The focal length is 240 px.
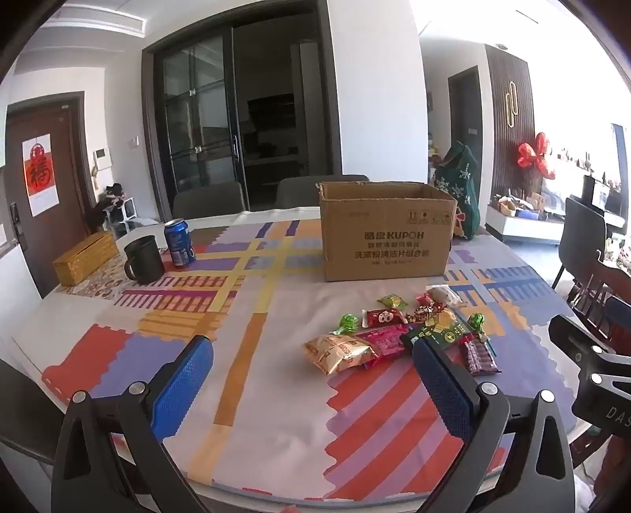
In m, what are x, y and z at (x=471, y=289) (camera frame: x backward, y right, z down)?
(-0.371, 0.288, 0.038)

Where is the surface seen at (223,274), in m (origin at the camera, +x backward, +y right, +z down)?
(-0.488, -0.189, 0.014)

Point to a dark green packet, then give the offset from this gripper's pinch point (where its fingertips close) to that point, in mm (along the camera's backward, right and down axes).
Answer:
(441, 331), offset (-126, 156, 42)

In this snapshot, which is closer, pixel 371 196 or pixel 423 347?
pixel 423 347

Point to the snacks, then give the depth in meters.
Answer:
[395,335], 0.286 meters

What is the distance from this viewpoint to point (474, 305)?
0.334 metres

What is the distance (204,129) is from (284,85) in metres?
2.100

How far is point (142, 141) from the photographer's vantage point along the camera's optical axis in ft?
4.791

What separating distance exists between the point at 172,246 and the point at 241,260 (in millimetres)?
174

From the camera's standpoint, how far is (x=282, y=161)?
329.0cm

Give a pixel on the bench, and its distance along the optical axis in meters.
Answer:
(275, 394), 0.241 meters

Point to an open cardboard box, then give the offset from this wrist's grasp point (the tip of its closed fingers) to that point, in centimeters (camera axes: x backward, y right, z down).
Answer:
(387, 236), offset (-24.9, 12.2, -8.7)

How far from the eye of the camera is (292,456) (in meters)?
0.175

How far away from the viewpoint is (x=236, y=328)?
342mm

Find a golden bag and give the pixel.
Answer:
(340, 352)

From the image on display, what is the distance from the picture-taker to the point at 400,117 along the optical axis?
4.215 feet

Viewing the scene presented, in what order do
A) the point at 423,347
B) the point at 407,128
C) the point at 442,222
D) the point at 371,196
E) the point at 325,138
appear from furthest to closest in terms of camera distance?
1. the point at 325,138
2. the point at 407,128
3. the point at 371,196
4. the point at 442,222
5. the point at 423,347

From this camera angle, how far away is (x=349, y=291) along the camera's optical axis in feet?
1.329

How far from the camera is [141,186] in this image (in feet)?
5.429

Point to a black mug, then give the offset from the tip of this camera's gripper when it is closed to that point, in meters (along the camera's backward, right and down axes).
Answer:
(144, 259), offset (-0.331, -0.386, -0.056)

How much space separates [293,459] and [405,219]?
14.06 inches

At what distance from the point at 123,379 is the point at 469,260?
2.236 ft

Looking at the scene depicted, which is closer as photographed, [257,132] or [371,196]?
[371,196]
